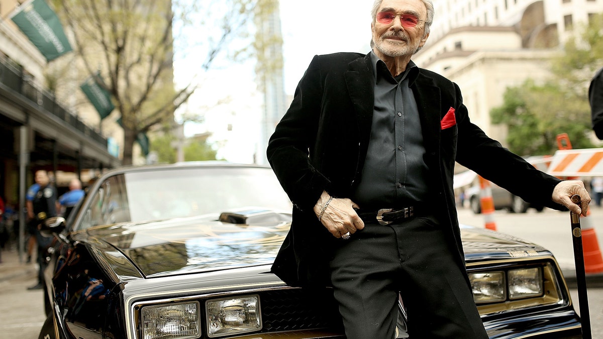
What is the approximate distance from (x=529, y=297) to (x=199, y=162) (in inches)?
101

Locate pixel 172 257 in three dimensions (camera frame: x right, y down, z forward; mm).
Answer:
(-515, 350, 2379)

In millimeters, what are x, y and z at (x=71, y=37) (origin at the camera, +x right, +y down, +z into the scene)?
(-10940, -6275, 28406)

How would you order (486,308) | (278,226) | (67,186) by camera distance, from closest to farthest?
1. (486,308)
2. (278,226)
3. (67,186)

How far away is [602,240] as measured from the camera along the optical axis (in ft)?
33.2

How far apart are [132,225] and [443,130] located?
78.8 inches

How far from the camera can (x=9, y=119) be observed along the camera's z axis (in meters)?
15.1

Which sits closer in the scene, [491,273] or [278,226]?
[491,273]

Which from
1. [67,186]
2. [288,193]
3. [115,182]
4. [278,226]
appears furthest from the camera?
[67,186]

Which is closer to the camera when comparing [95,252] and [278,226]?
[95,252]

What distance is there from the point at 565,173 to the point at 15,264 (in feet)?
38.8

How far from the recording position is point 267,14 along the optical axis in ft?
62.7

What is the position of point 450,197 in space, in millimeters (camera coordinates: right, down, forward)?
(523, 97, 2092)

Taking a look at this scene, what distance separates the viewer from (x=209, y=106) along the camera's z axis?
73.8ft

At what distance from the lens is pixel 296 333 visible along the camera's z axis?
6.84 ft

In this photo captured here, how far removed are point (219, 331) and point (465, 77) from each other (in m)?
55.3

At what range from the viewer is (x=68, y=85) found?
30734 mm

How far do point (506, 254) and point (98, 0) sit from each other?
698 inches

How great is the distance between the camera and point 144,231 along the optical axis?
10.2 ft

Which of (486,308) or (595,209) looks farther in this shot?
(595,209)

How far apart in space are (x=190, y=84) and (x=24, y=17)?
661cm

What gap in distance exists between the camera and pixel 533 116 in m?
45.2

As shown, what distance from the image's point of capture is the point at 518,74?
51344mm
